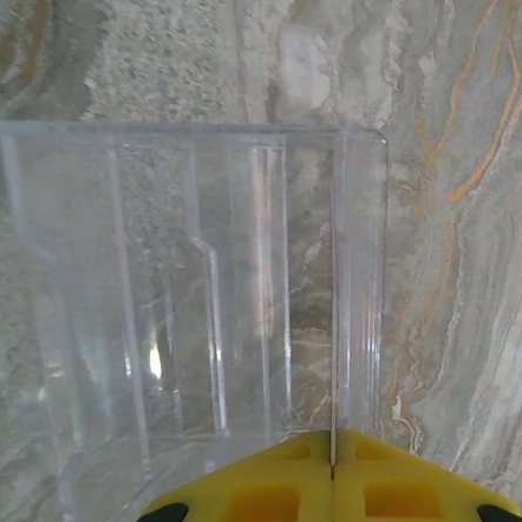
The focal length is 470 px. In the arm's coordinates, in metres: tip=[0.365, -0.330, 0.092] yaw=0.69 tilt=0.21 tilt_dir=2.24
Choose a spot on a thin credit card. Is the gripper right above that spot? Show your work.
Thin credit card: at (332, 455)
Spot straight below the gripper: (331, 338)
Gap right in the picture ≈ 0.000 m
Gap up in the picture ≈ 0.009 m, ignoring height (the point only appears below the landing spot because of the viewpoint)
Picture right, in the arm's axes = (cos(yaw), sin(yaw)) = (cos(0.69), sin(0.69)) = (0.771, 0.637)
Picture up, in the arm's axes = (-sin(yaw), cos(yaw)) = (-0.637, 0.771)
Move = gap right · picture right + gap up · picture up = 0.000 · (0.771, 0.637) + 0.009 · (-0.637, 0.771) = (-0.006, 0.007) m
Target = tip + move = (0.365, -0.330) + (-0.006, 0.007) = (0.359, -0.323) m
Length of the move = √((-0.006)² + 0.007²) = 0.009 m
Lined up (within 0.02 m)? 0.009 < 0.02, so yes
